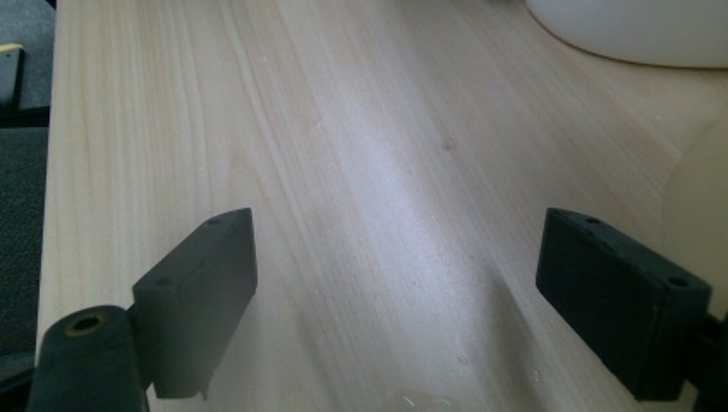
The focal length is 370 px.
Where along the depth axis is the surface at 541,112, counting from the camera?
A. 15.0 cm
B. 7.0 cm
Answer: A
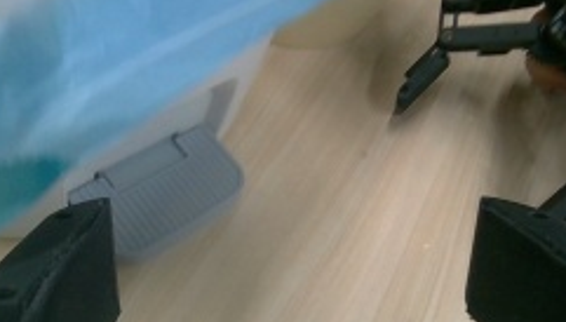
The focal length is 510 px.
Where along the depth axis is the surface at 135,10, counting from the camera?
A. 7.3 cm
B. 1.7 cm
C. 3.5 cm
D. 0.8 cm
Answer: A
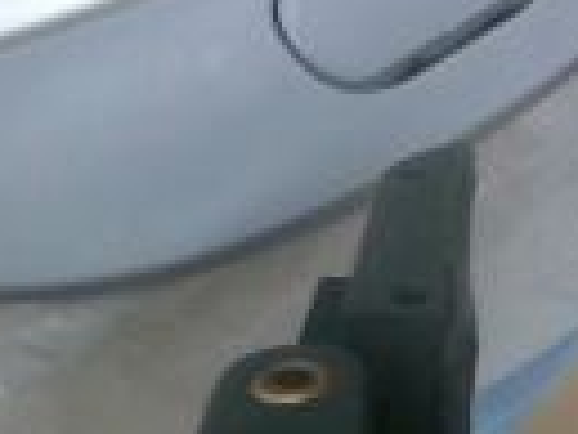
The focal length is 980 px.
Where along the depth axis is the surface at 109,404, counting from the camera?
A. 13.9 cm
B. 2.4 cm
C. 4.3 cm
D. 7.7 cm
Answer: A
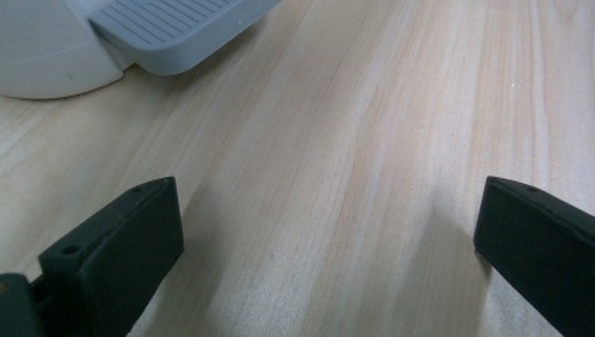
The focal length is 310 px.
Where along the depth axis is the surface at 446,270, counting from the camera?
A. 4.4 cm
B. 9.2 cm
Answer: B
